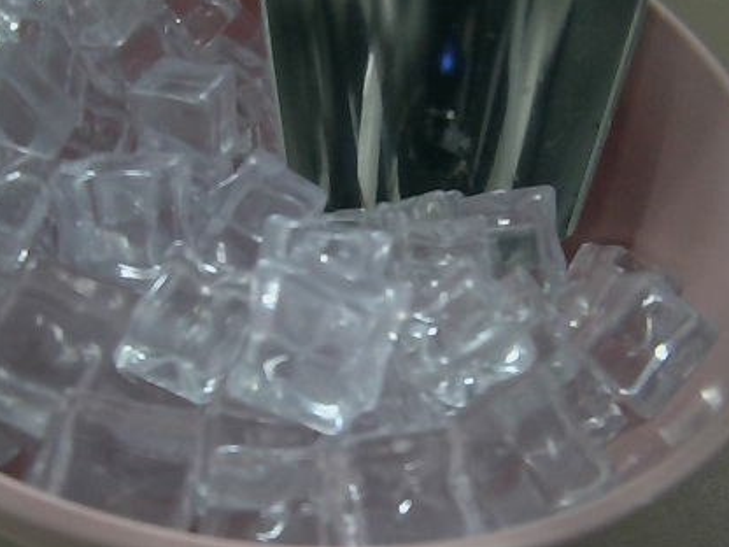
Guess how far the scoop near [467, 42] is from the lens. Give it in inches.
8.0

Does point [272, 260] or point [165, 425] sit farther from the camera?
point [272, 260]

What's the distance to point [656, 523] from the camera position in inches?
8.9

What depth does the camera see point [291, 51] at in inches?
8.1

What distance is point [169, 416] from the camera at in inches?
5.8

